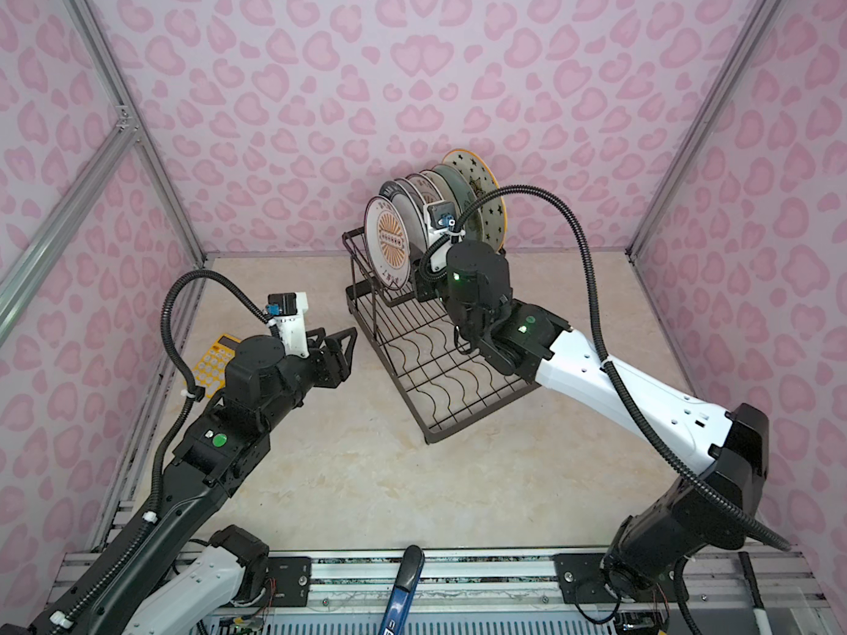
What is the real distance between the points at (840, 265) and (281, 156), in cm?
104.8
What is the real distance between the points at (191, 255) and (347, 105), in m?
0.599
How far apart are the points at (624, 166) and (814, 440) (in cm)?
64.5
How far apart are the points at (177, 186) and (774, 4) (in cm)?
123.6
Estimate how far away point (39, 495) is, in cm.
72.5
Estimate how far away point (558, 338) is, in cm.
51.9
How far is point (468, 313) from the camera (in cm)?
55.1
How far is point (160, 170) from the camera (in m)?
1.039
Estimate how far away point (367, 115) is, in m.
0.979
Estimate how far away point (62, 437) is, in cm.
78.3
